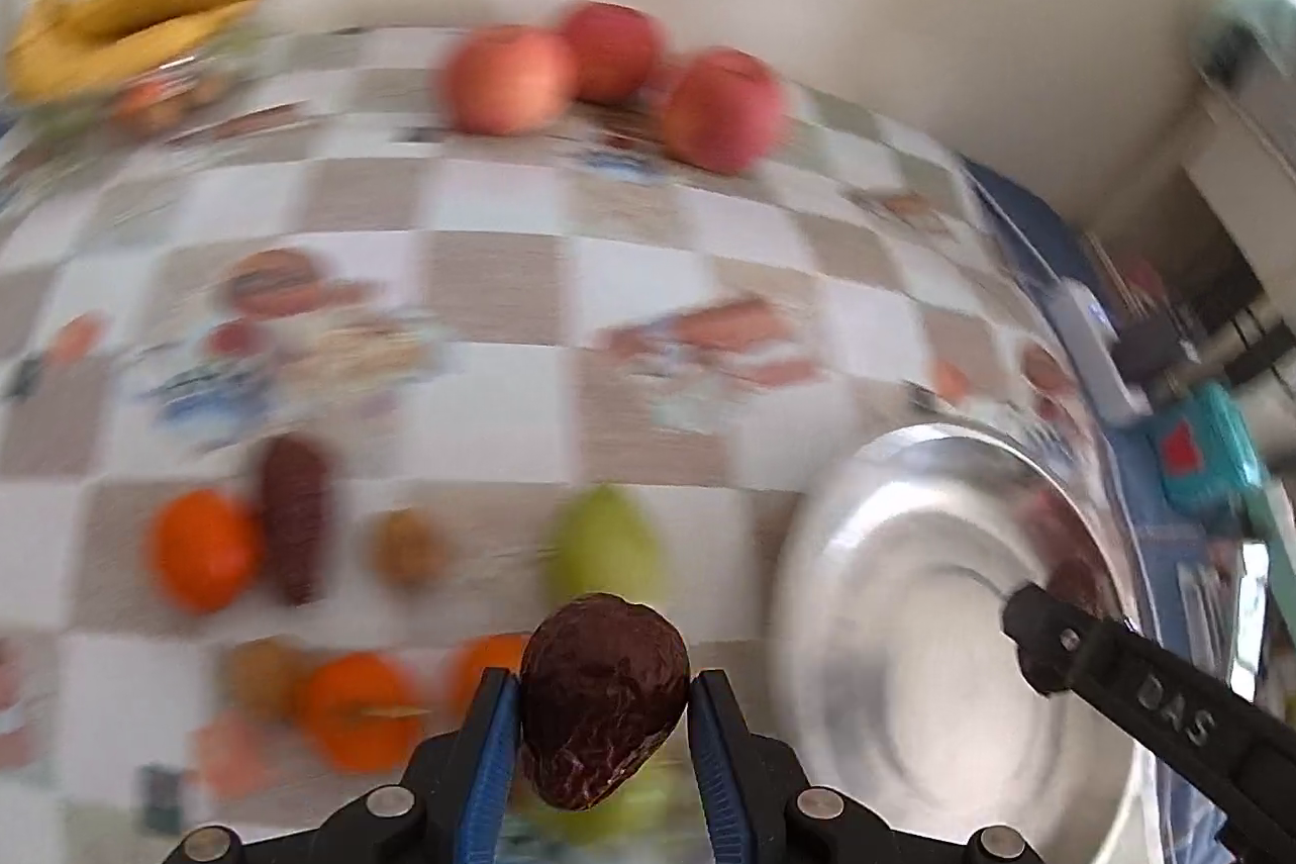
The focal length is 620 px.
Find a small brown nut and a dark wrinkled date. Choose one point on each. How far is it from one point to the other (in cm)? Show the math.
Small brown nut: at (409, 546), depth: about 19.0 cm
Dark wrinkled date: at (605, 669), depth: about 11.3 cm
Gap across the image: about 6.4 cm
Depth gap = 19.0 - 11.3 = 7.7 cm
Total distance = sqrt(gap across the image^2 + depth gap^2) = sqrt(6.4^2 + 7.7^2) = 10.0 cm
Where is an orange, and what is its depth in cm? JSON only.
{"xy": [201, 537], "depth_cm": 16.3}
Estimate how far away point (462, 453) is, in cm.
22.8
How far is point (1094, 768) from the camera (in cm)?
22.3
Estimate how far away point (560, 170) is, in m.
0.29
